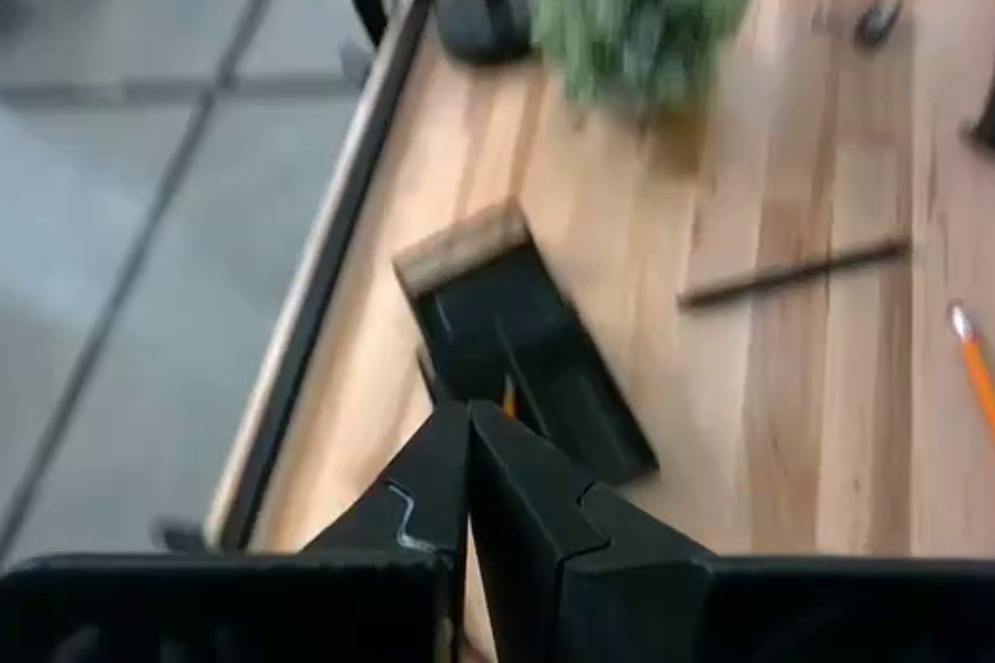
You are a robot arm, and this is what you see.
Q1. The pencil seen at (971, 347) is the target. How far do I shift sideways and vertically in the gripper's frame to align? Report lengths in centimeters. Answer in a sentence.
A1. The alignment correction needed for the pencil seen at (971, 347) in the gripper's frame is 31.0 centimeters right and 7.6 centimeters down.

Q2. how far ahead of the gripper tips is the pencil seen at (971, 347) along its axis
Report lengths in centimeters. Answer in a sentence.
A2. The along-axis distance from the fingertips to the pencil seen at (971, 347) works out to 23.4 centimeters.

